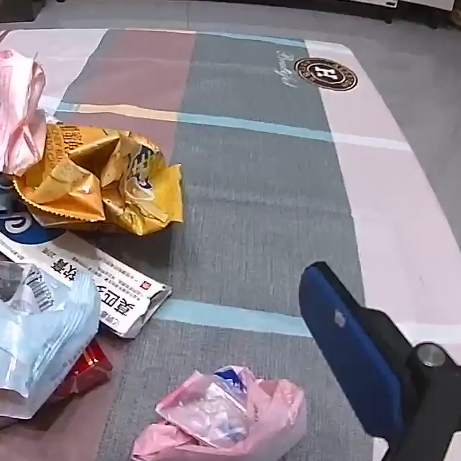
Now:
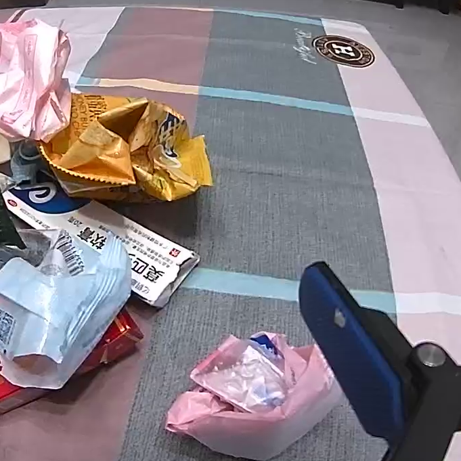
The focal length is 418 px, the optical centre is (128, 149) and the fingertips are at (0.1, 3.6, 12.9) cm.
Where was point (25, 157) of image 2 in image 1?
[2, 186]
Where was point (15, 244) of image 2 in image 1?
out of view
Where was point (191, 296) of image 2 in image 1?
[163, 327]
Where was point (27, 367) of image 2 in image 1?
out of view
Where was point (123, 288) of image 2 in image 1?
[90, 323]
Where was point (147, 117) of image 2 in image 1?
[118, 152]
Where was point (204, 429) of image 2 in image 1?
[169, 460]
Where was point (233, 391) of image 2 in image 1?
[196, 425]
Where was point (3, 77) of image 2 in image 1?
out of view
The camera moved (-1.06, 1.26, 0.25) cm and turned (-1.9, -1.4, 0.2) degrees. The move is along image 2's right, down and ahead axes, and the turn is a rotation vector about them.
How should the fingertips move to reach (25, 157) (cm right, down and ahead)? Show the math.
Same point in image 1: (2, 186)
Lens distortion: too large to triangulate
Depth by eye ≈ 30.8 cm
Right of the camera = (x - centre x) · depth / focal length = (25 - 128) · 30.8 / 418 = -7.6 cm
Down from the camera = (y - centre y) · depth / focal length = (157 - 149) · 30.8 / 418 = 0.6 cm
From the fingertips = (right, down, depth) - fingertips = (-7.6, 0.6, 30.8) - (0.1, 3.6, 12.9) = (-7.7, -3.0, 17.9) cm
Is that point where the fingertips would close? no
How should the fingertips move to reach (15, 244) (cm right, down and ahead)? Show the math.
Same point in image 1: out of view, so can't triangulate
Depth by eye ≈ 22.1 cm
Right of the camera ≈ -6.3 cm
Down from the camera ≈ 5.2 cm
From the fingertips = (right, down, depth) - fingertips = (-6.3, 5.2, 22.1) - (0.1, 3.6, 12.9) = (-6.4, 1.6, 9.2) cm
Is that point where the fingertips would close? no
